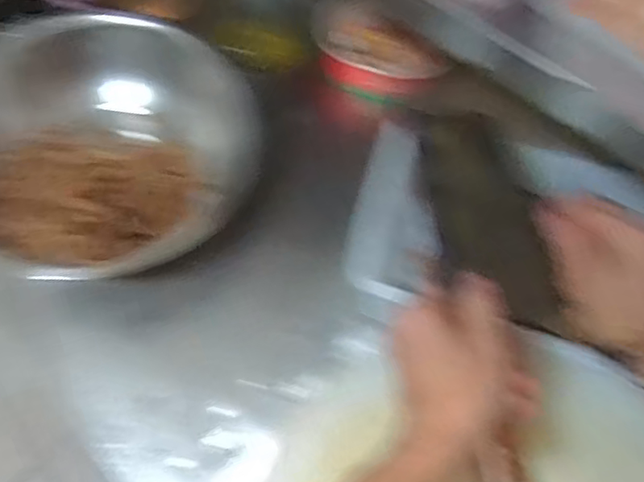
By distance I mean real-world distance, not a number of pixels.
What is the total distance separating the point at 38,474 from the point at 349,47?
1.12 meters

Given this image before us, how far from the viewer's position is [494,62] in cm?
49.5

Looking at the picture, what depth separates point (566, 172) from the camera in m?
0.74

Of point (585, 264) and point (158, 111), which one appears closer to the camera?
point (585, 264)

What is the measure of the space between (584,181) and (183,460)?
0.52 metres

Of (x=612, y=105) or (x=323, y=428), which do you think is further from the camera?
(x=323, y=428)

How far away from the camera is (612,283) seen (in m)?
0.53

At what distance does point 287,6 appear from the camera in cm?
86.2

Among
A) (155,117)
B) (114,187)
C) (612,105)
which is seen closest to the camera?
(612,105)

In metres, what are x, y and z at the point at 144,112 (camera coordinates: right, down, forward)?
(-0.236, -0.169, 0.761)

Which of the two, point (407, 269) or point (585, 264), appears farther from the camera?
point (407, 269)

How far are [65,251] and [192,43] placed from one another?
302mm

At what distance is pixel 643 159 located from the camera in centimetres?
47.3

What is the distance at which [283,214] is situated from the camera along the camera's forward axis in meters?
0.73

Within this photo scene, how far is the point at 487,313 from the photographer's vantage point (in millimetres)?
436

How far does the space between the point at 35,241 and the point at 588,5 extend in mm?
553

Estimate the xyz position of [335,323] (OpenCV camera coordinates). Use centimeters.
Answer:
(0.8, 9.3, 71.6)

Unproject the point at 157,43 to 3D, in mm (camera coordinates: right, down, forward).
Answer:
(-210, -250, 728)

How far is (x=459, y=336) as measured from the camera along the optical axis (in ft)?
1.36

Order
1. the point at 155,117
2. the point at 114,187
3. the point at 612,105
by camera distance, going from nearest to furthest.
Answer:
the point at 612,105 < the point at 114,187 < the point at 155,117

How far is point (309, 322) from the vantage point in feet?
2.38

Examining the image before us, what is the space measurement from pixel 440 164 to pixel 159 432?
1.296ft

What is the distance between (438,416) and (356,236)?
0.986 ft
